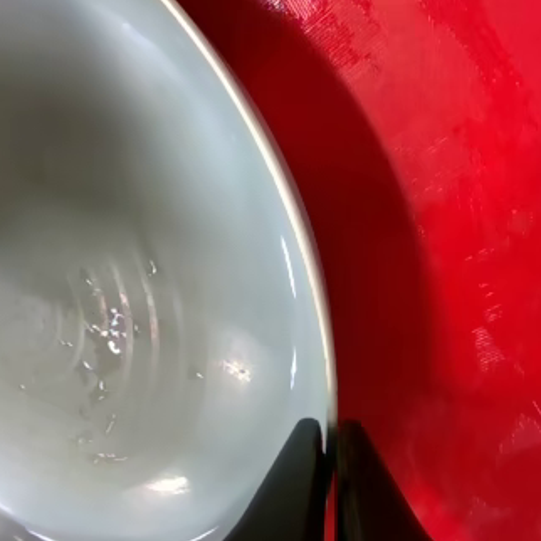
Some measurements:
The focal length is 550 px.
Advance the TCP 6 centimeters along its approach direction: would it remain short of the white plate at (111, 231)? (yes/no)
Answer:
No
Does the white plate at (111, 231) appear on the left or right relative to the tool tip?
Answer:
Left
